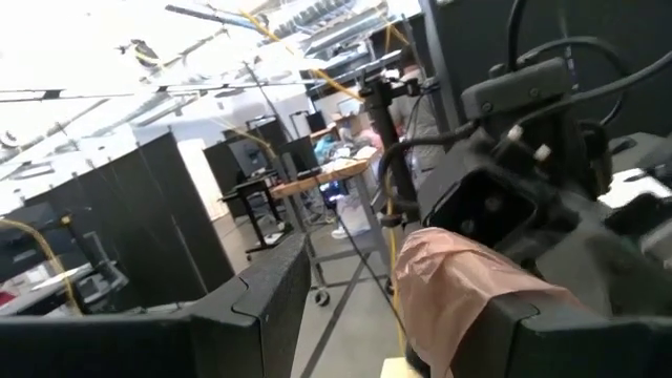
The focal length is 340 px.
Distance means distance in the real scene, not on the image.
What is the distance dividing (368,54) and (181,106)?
10.246 ft

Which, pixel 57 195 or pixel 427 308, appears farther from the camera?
pixel 57 195

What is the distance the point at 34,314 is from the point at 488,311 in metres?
2.77

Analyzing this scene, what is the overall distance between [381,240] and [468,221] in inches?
91.96

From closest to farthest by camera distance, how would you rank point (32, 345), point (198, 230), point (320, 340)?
point (32, 345) < point (320, 340) < point (198, 230)

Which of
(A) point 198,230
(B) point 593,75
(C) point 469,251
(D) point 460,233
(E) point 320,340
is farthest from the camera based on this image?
(A) point 198,230

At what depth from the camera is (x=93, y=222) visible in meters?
3.62

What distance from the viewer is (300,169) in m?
2.56

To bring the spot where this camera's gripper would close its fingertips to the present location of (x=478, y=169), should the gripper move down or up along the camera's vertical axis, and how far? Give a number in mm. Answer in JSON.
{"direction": "up", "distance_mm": 30}

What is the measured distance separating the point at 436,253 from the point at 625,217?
0.11 m

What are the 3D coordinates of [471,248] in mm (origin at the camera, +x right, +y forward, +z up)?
(36, 90, -15)

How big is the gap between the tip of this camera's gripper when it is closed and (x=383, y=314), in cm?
236.0

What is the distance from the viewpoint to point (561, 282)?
135 mm

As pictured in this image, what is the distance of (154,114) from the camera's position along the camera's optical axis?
493.3 centimetres

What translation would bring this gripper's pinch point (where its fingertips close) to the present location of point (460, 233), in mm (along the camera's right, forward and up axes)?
(53, 66, -2)

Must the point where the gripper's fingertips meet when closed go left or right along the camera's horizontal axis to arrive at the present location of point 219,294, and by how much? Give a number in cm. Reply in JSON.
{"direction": "left", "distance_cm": 3.3}

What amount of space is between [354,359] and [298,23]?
4264 mm

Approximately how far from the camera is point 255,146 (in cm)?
403.4

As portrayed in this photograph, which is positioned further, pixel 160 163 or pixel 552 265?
pixel 160 163

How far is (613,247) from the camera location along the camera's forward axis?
12.7 centimetres

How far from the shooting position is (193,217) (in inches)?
128.53

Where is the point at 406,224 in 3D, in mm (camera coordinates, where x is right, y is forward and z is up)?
(192, 954, -90)

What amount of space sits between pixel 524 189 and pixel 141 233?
3970mm

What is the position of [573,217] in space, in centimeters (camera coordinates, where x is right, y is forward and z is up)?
(11.0, 15.8, -1.2)

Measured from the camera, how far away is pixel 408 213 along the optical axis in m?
0.94

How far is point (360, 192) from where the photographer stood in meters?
2.42

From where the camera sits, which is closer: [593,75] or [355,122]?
[593,75]
